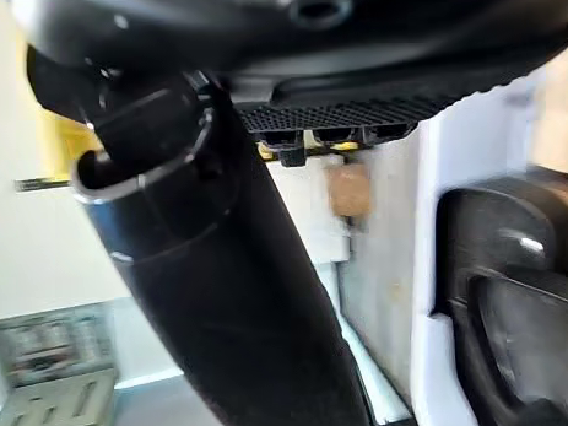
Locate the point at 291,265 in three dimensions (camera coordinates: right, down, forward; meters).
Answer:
(0.001, 0.010, 0.068)

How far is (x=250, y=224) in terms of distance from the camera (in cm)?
6.3

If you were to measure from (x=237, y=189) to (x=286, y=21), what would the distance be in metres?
0.026

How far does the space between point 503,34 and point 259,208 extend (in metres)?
0.044

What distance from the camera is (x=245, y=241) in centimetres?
6.3

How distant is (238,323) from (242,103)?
0.129 feet

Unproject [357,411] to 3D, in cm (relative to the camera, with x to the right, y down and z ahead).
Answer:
(1.7, 4.5, 8.2)

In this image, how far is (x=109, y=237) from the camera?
0.058 m

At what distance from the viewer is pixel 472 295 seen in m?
0.360

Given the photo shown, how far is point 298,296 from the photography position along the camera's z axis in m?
0.068

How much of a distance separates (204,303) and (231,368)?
0.015m

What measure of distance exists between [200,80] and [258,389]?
5.7 cm

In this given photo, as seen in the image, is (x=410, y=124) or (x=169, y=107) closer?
(x=169, y=107)

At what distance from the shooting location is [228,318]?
0.064m

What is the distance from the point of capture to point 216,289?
62 millimetres

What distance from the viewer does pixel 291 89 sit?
2.47 inches

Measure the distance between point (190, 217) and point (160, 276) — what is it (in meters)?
0.011

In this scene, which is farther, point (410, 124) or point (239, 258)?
point (410, 124)

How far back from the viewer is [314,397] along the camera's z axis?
7.4 centimetres

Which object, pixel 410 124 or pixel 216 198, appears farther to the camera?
pixel 410 124

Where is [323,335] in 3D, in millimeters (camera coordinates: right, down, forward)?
(8, 25, 73)
